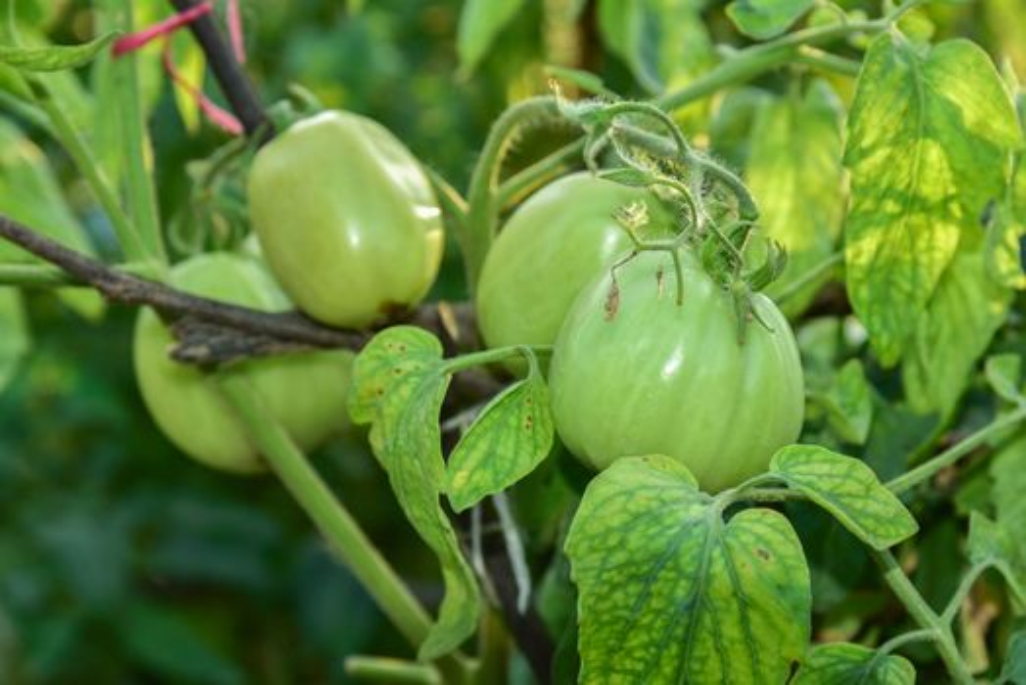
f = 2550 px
Relative to the camera, is the sunlit leaf at pixel x=416, y=460 nearer than the spot at x=639, y=0? Reply YES or NO. YES.
The green leaf at pixel x=919, y=173 — depth? Report lengths in inches. Just the number. 26.3
How far off is the ribbed green tomato at pixel x=676, y=374 from whoever took this picture? Report lengths in inches. Just the number. 24.0
Identify the one closer to the camera: the spot at x=337, y=167 or the spot at x=743, y=437. spot at x=743, y=437
Compute the depth of the spot at x=647, y=349 in camera coordinates. Report lengths in inches. Just the number. 24.0
Based on this photo, what's the distance between the sunlit leaf at pixel x=416, y=460 and the green leaf at pixel x=919, y=173? Report lengths in inches. Just the number. 6.1
How far apart are the ribbed green tomato at pixel x=676, y=374 and the spot at x=639, y=0 in real space, point to point? Report lengths in inches. Just the number. 15.7
The spot at x=337, y=167 from the spot at x=647, y=349, distance? Report lengths in inches. Just the number. 5.8
